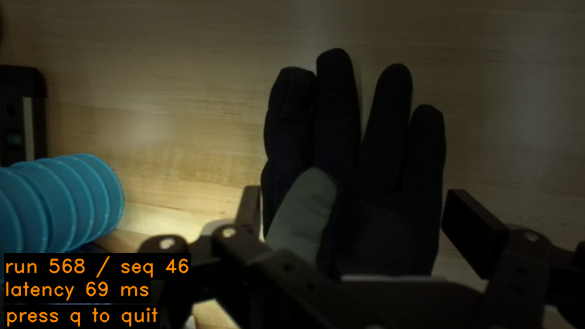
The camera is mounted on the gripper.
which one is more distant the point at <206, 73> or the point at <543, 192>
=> The point at <206, 73>.
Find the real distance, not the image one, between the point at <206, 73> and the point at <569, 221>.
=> Approximately 27.1 cm.
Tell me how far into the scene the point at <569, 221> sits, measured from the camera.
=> Approximately 21.6 cm.
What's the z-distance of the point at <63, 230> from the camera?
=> Approximately 23.7 cm.
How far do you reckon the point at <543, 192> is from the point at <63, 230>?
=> Approximately 32.7 cm.
